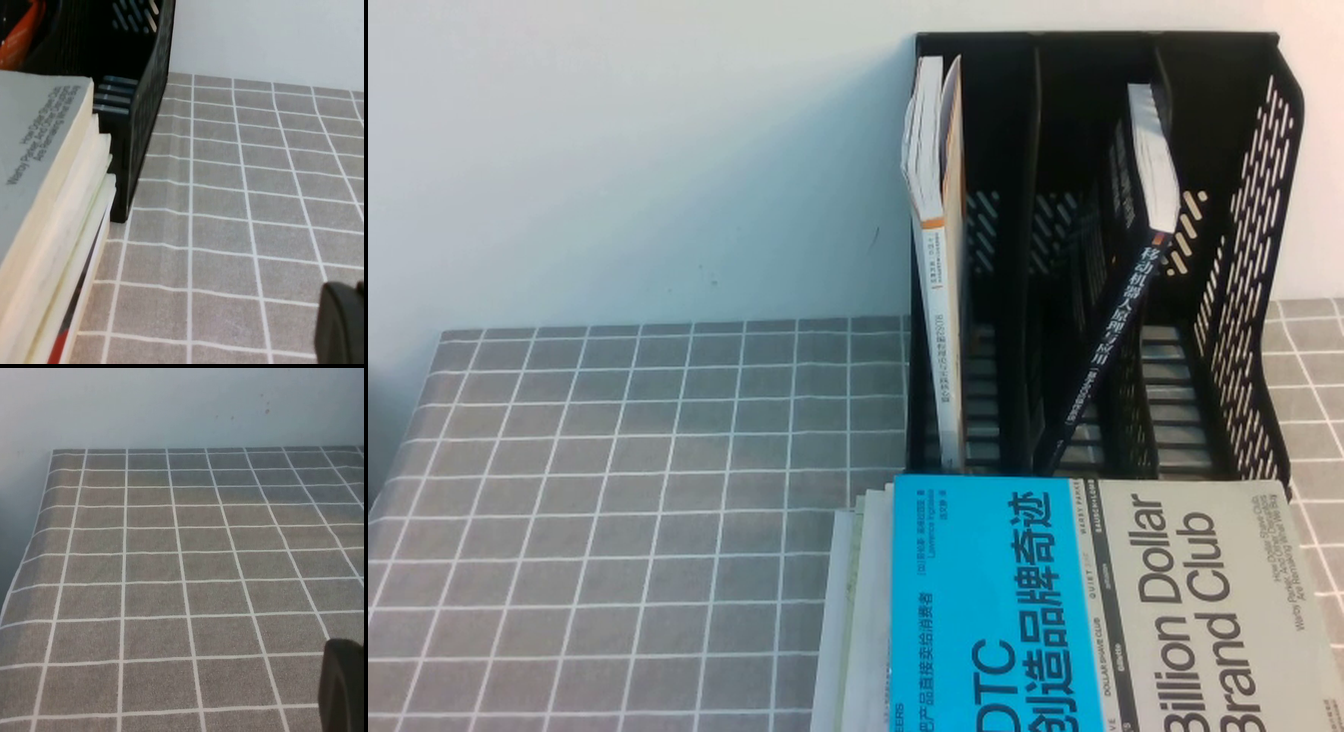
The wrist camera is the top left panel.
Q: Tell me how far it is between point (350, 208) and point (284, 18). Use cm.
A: 24.7cm
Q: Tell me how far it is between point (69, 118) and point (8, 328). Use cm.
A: 10.8cm
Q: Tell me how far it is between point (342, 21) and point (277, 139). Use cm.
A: 17.1cm
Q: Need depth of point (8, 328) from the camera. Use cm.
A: 16.9cm
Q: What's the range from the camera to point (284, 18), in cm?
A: 53.3cm
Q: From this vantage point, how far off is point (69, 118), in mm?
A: 233mm
